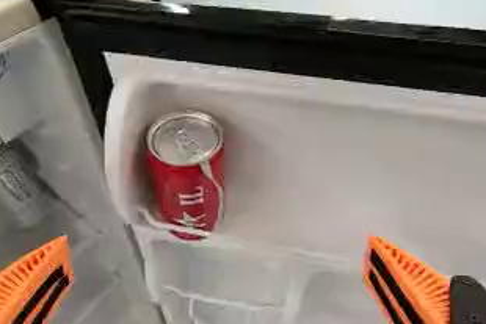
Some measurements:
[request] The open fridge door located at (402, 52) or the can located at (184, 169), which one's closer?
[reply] open fridge door
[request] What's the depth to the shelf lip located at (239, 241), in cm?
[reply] 31.0
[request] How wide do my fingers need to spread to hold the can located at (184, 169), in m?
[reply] 0.054
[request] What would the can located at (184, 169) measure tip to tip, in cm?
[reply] 10.1
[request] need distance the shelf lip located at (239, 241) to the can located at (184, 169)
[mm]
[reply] 93
